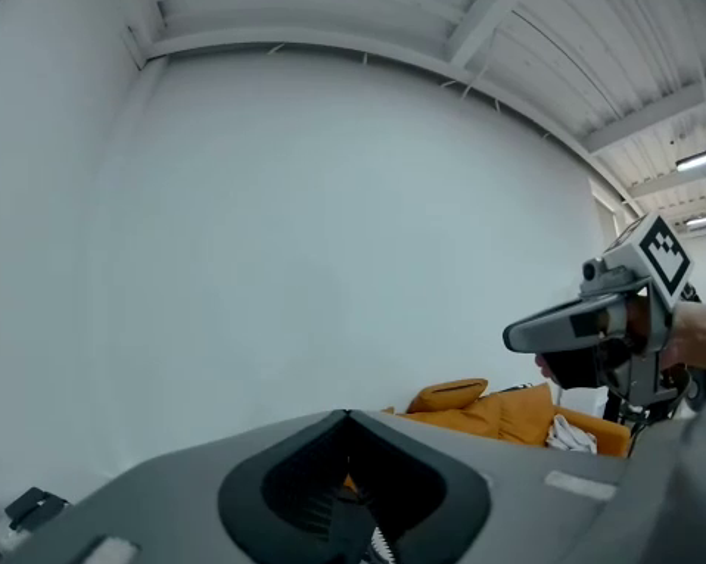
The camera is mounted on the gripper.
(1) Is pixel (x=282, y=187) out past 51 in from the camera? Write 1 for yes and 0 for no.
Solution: 0
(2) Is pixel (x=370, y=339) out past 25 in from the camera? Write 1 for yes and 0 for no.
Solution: 1
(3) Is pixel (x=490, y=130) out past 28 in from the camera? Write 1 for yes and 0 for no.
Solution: 1
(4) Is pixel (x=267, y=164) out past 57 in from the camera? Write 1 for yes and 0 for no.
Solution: 0
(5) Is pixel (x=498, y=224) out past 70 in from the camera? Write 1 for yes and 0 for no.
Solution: 0
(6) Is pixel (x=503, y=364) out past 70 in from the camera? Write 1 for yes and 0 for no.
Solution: 0
